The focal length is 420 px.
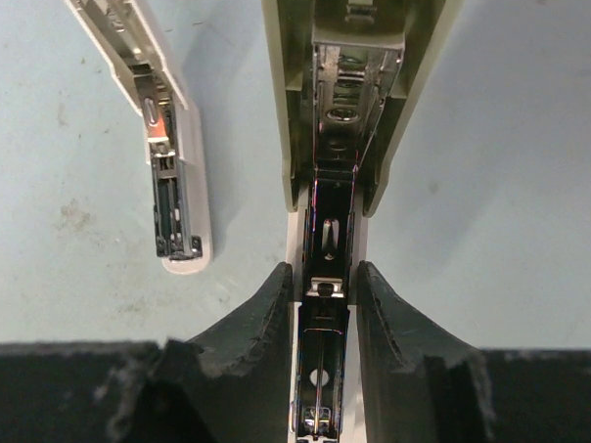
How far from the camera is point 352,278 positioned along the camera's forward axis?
0.427 ft

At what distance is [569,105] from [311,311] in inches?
8.57

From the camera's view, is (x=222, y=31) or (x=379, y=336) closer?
(x=379, y=336)

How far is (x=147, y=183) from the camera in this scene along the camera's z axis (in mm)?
264

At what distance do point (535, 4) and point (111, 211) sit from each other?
0.955 feet

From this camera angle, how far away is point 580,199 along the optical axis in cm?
23.6

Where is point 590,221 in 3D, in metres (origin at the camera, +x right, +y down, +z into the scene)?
(0.174, 0.000, 0.234)

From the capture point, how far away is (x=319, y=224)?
124 mm

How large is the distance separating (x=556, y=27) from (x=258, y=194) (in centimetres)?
20.9

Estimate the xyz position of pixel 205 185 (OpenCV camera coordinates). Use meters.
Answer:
(-0.053, -0.022, 0.257)

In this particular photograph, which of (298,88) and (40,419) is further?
(298,88)

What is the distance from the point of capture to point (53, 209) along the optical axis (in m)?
0.269

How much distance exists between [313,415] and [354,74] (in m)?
0.110

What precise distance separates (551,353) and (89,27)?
222 mm

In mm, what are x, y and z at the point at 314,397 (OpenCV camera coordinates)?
(6, 58, 138)

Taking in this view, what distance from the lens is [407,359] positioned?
0.217 ft

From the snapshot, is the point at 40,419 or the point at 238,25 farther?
the point at 238,25

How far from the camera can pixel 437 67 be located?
251mm

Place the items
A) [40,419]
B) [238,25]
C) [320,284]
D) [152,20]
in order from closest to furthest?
[40,419] → [320,284] → [152,20] → [238,25]

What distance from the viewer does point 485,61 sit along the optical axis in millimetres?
248

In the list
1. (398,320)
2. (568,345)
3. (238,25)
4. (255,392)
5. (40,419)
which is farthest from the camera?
(238,25)

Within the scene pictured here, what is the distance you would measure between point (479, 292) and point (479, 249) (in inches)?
0.99

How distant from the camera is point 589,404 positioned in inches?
1.17
